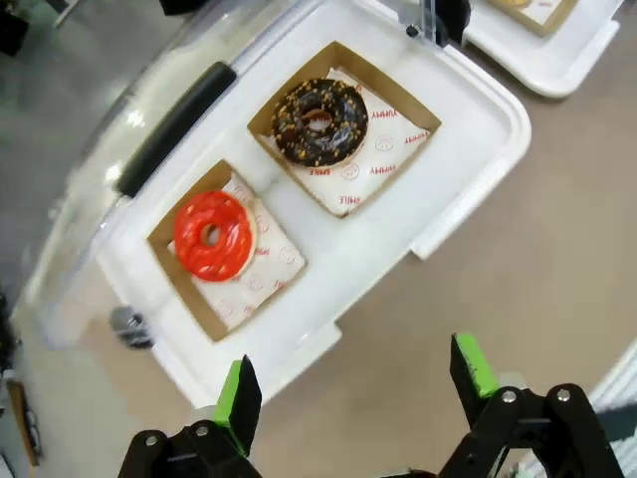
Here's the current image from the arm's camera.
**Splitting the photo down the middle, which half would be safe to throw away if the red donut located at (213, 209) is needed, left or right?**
right

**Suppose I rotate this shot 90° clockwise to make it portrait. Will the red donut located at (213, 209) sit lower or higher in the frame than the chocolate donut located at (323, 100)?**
higher

